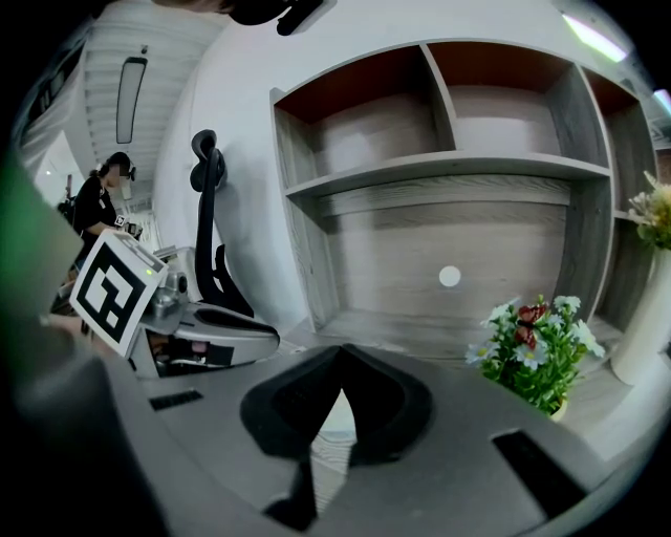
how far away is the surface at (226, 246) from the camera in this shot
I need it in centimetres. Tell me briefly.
Its depth is about 72.9 cm.
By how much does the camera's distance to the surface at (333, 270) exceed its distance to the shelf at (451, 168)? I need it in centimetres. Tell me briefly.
About 26.1 cm.
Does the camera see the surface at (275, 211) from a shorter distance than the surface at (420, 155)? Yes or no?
no
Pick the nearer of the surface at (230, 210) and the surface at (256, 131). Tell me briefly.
The surface at (256, 131) is nearer the lens.
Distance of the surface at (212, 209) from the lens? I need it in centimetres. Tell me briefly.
Roughly 39.2 cm.
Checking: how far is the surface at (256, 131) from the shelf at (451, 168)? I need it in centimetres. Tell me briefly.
They're about 62.1 cm apart.
